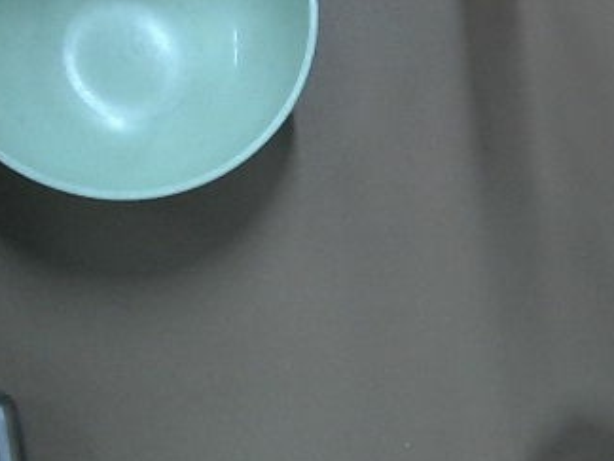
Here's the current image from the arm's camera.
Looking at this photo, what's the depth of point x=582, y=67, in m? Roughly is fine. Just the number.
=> 0.38
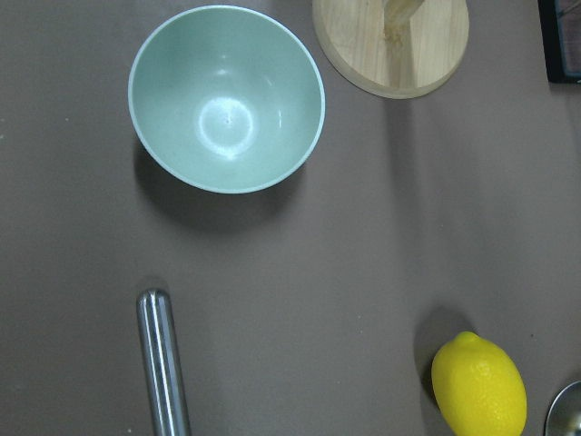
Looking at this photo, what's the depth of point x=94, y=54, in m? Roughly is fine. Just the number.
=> 0.33
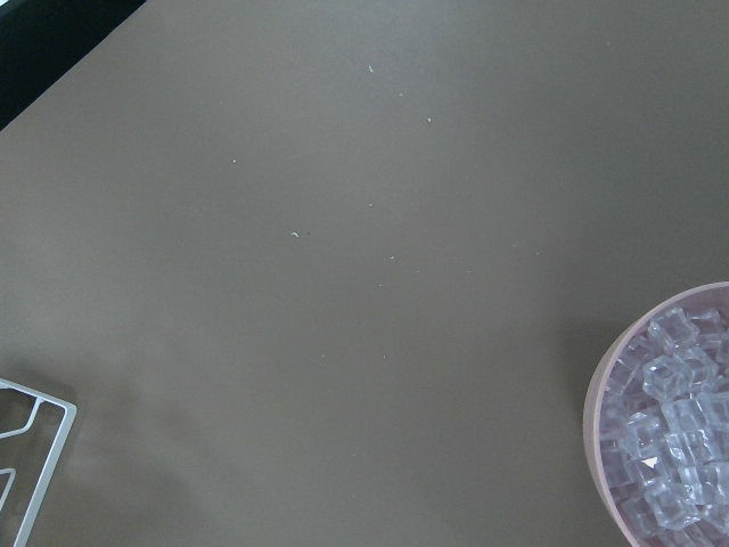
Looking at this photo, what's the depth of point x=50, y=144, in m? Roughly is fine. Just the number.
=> 0.47
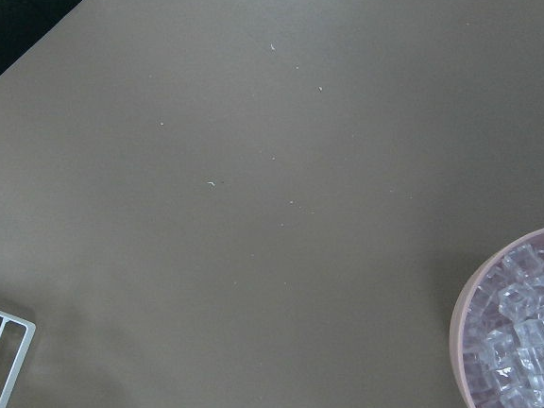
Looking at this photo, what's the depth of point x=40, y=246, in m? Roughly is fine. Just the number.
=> 0.45
